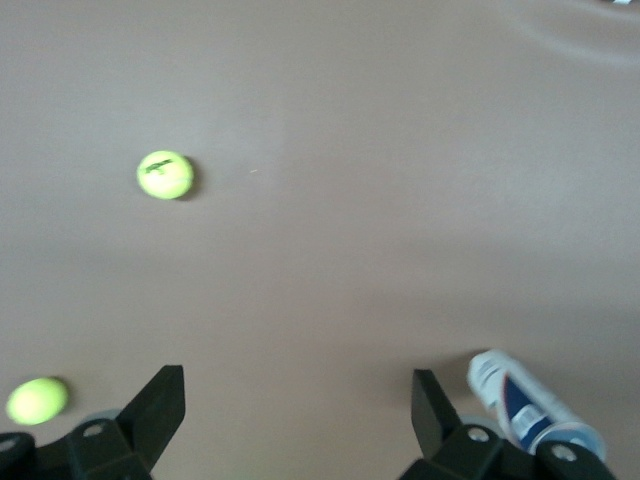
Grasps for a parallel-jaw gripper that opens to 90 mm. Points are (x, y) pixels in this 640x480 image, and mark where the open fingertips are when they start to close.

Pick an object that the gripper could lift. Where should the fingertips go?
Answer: [[167, 205], [169, 146]]

